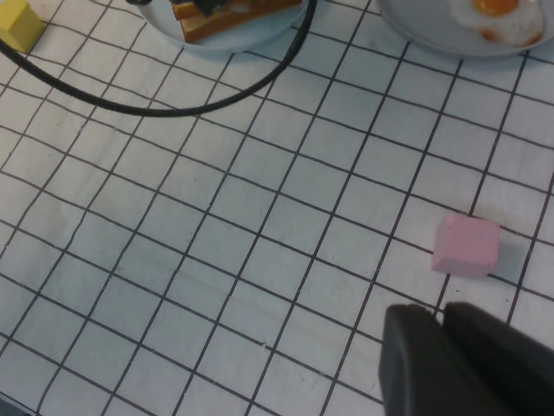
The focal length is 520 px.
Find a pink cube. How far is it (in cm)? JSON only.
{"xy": [467, 236], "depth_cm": 36.9}
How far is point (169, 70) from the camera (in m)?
0.500
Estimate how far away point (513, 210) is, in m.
0.409
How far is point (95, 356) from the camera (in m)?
0.413
